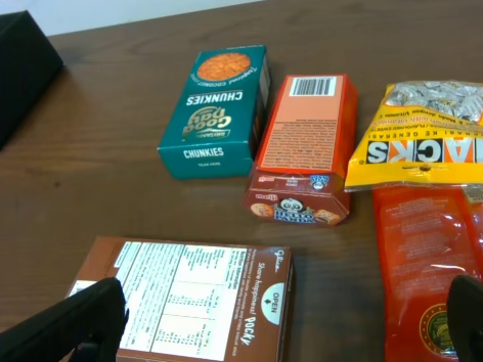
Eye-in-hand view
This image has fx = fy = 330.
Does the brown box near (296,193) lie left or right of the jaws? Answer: Right
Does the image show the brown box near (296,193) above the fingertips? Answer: Yes
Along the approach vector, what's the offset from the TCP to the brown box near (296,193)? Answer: About 13.6 centimeters
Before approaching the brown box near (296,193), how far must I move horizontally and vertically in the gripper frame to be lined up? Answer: Right 1.0 centimeters, down 3.2 centimeters
